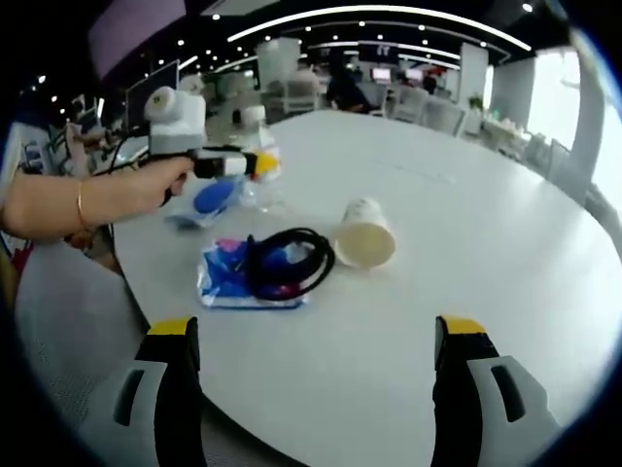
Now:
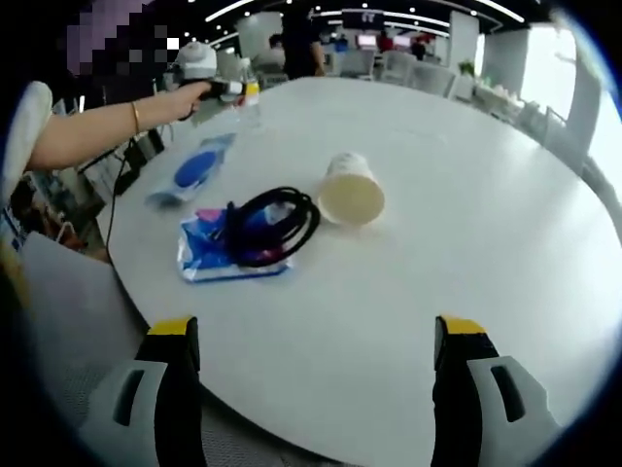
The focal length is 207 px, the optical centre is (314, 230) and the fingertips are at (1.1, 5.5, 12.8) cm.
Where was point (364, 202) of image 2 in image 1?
[377, 248]
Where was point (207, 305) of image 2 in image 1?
[223, 330]
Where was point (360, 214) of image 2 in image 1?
[372, 258]
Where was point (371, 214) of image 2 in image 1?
[383, 258]
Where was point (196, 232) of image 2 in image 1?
[217, 261]
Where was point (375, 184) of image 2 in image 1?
[387, 232]
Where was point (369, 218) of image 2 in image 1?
[381, 261]
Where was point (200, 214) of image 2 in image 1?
[220, 244]
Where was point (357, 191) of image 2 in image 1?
[370, 238]
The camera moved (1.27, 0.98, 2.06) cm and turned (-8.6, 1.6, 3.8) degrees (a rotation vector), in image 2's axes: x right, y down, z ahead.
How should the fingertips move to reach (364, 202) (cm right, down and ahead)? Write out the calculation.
In image 1: (377, 248)
Lens distortion: too large to triangulate
Depth by eye ≈ 20.9 cm
Right of the camera ≈ 5.2 cm
Down from the camera ≈ -2.9 cm
From the fingertips = (right, down, depth) - fingertips = (5.2, -2.9, 20.9) - (1.1, 5.5, 12.8) = (4.1, -8.4, 8.1) cm
Between the fingers? no
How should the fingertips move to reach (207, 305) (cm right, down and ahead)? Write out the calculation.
In image 1: (223, 330)
Lens distortion: too large to triangulate
Depth by eye ≈ 18.3 cm
Right of the camera ≈ -11.1 cm
Down from the camera ≈ 7.9 cm
From the fingertips = (right, down, depth) - fingertips = (-11.1, 7.9, 18.3) - (1.1, 5.5, 12.8) = (-12.2, 2.4, 5.5) cm
Between the fingers? no
